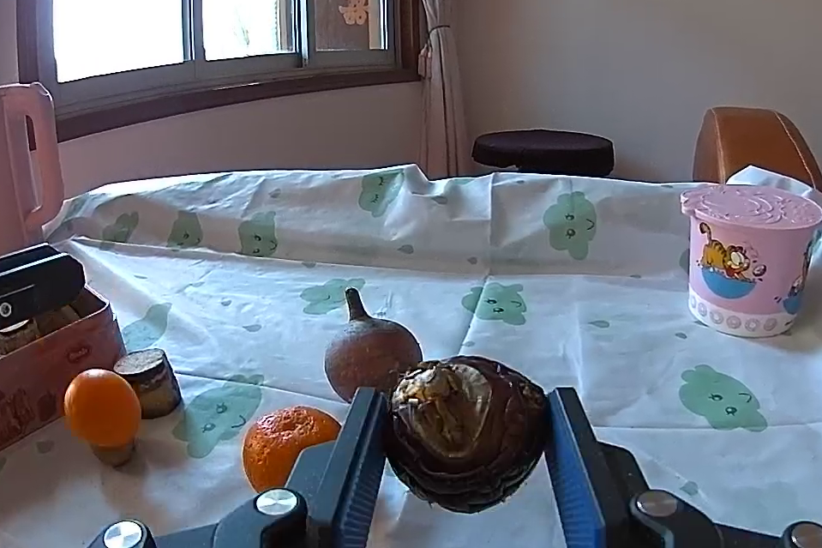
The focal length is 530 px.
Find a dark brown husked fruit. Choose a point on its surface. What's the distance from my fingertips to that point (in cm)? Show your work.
Where the fingertips would meet: at (465, 411), depth ≈ 12.9 cm
Dark brown husked fruit: at (466, 431), depth ≈ 10.5 cm
Forward = object depth − fingertip depth = 10.5 − 12.9 = -2.4 cm
Right of the fingertips ≈ 0.0 cm
Down from the fingertips ≈ -0.2 cm
Straight-line distance = √(forward² + right² + down²) = √((-2.4)² + 0.0² + (-0.2)²) = 2.4 cm
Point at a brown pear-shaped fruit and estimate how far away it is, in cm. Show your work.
Location: (371, 350)
Opposite edges: (333, 389), (387, 320)
Span in pixels = √((387 − 333)² + (389 − 320)²) = 88 px
Physical span ≈ 4.4 cm
Depth = focal length × physical span ÷ span in pixels = 530 × 4.4 ÷ 88 = 26.5 cm
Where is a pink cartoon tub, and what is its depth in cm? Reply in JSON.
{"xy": [753, 234], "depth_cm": 28.9}
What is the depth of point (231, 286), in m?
0.406
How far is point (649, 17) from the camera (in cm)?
212.0
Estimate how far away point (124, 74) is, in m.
1.214
